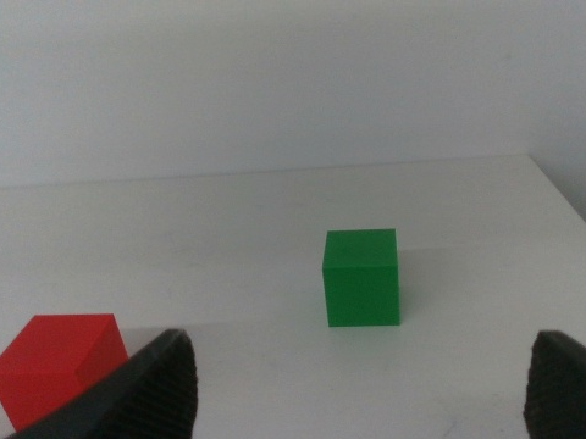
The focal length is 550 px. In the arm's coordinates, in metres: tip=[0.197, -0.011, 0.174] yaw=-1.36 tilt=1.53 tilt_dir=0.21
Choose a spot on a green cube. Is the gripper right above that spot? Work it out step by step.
Green cube: pixel (360, 251)
Spot straight below the gripper: below the picture
Gap right in the picture ≈ 0.003 m
Gap up in the picture ≈ 0.242 m
Picture right, in the arm's axes = (cos(yaw), sin(yaw)) = (cos(-1.36), sin(-1.36)) = (0.209, -0.978)
Picture up, in the arm's axes = (-sin(yaw), cos(yaw)) = (0.978, 0.209)
Move = gap right × picture right + gap up × picture up = 0.003 × (0.209, -0.978) + 0.242 × (0.978, 0.209) = (0.237, 0.048) m
New position = tip + move = (0.197, -0.011) + (0.237, 0.048) = (0.434, 0.037) m
Length of the move = √(0.237² + 0.048²) = 0.242 m
Lined up (within 0.02 m)? 0.242 ≥ 0.02, so no
